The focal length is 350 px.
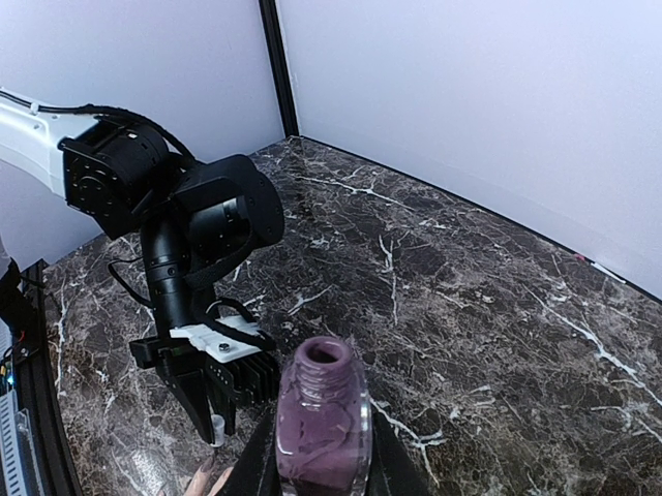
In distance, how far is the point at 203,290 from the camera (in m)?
0.27

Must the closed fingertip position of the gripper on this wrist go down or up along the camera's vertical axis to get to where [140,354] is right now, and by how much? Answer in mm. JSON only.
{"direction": "down", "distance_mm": 31}

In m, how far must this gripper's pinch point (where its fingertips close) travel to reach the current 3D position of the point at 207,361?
0.15

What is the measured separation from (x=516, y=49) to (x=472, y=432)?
497mm

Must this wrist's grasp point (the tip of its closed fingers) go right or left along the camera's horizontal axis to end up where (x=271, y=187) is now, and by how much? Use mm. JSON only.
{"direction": "left", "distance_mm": 38}

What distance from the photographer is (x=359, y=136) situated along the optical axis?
76.4 centimetres

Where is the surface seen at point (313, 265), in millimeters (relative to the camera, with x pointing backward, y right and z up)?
(-514, -11, -23)

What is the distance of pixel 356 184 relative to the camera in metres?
0.67

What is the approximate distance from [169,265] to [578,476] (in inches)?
16.66

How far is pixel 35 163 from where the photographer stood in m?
0.21

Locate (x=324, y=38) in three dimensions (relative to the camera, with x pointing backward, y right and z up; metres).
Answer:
(-0.681, 0.006, 0.459)

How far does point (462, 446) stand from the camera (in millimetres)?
287

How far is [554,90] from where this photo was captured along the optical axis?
1.269 ft

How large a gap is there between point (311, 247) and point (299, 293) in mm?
94

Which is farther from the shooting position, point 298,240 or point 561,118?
point 298,240

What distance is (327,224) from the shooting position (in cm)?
58.5

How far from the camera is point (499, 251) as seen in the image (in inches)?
18.95

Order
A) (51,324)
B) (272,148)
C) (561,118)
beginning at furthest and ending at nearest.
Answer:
(272,148), (51,324), (561,118)

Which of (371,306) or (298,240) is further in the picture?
(298,240)

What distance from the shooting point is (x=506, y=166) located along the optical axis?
1.696 ft

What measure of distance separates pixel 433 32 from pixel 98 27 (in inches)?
25.56

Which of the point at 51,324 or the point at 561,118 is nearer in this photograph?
the point at 561,118

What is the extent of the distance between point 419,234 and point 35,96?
78.1 cm

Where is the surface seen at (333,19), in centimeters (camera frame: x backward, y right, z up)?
(-63.1, 2.5, 47.8)

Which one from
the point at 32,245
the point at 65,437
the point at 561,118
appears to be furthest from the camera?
the point at 32,245

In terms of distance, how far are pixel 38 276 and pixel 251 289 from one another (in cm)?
51.8

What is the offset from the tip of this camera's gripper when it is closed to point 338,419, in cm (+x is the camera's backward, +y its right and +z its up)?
(2.0, 0.4, 1.4)
